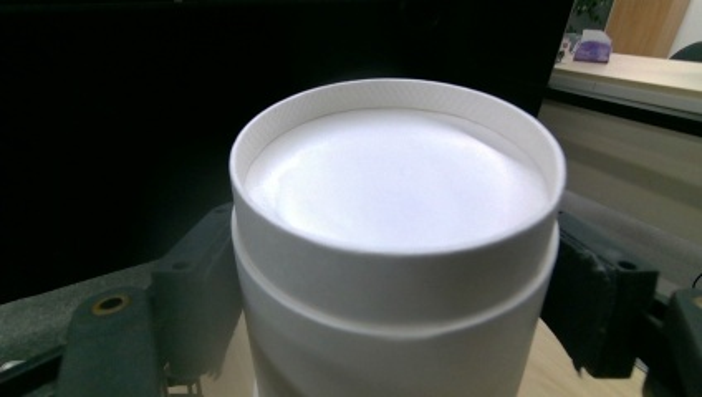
Q: Looking at this photo, what's the depth of point (626, 209)? [centimetres]
A: 141cm.
Q: What's the depth to point (638, 197)? [centimetres]
A: 136cm.
Q: what's the real distance point (628, 116) to point (626, 209)
[centimetres]
A: 59cm.
Q: distance from point (174, 196) to point (615, 30)? [centimetres]
A: 448cm.
Q: Can you tell how far point (671, 262) is from the camera? [centimetres]
A: 148cm.
Q: distance from camera to point (174, 196)? [centimetres]
A: 120cm.
